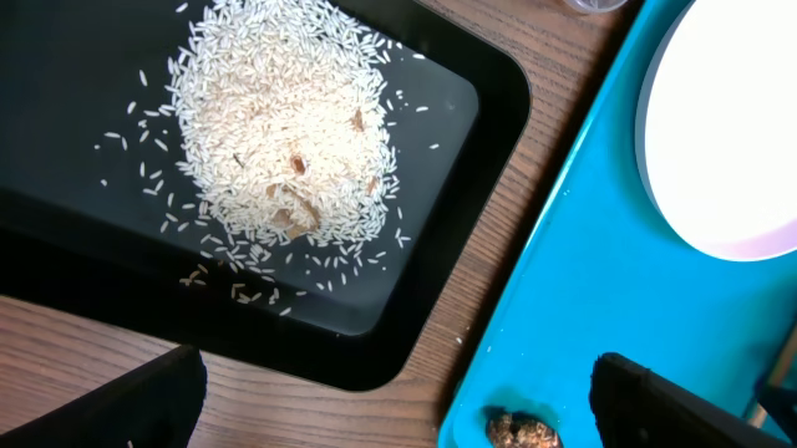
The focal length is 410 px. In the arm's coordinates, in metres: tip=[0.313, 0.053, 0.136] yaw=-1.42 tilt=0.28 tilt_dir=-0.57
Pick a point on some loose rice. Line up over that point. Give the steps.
Loose rice: pixel (280, 148)
Where the gripper would land: (352, 224)
Offset right in the picture ~ -0.036 m
Offset up in the picture ~ 0.042 m
Picture right, in the arm's axes = (cos(yaw), sin(yaw)) = (cos(-1.42), sin(-1.42)) = (0.150, -0.989)
Picture up, in the arm's axes = (-sin(yaw), cos(yaw)) = (0.989, 0.150)
Move = offset right * picture right + offset up * picture up = -0.036 * (0.150, -0.989) + 0.042 * (0.989, 0.150) = (0.036, 0.042) m
Goal = tip + move = (0.313, 0.053) + (0.036, 0.042) = (0.349, 0.095) m
Length of the move = sqrt(0.036**2 + 0.042**2) = 0.055 m
Lined up to begin with (within 0.02 m)? 0.055 >= 0.02, so no
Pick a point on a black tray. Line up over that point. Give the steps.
Black tray: pixel (75, 75)
Where the gripper would land: (352, 224)
Offset right in the picture ~ -0.127 m
Offset up in the picture ~ 0.076 m
Picture right, in the arm's axes = (cos(yaw), sin(yaw)) = (cos(-1.42), sin(-1.42)) = (0.150, -0.989)
Picture up, in the arm's axes = (-sin(yaw), cos(yaw)) = (0.989, 0.150)
Move = offset right * picture right + offset up * picture up = -0.127 * (0.150, -0.989) + 0.076 * (0.989, 0.150) = (0.056, 0.137) m
Goal = tip + move = (0.313, 0.053) + (0.056, 0.137) = (0.369, 0.190) m
Length of the move = sqrt(0.056**2 + 0.137**2) = 0.148 m
Lined up to begin with (within 0.02 m)? 0.148 >= 0.02, so no
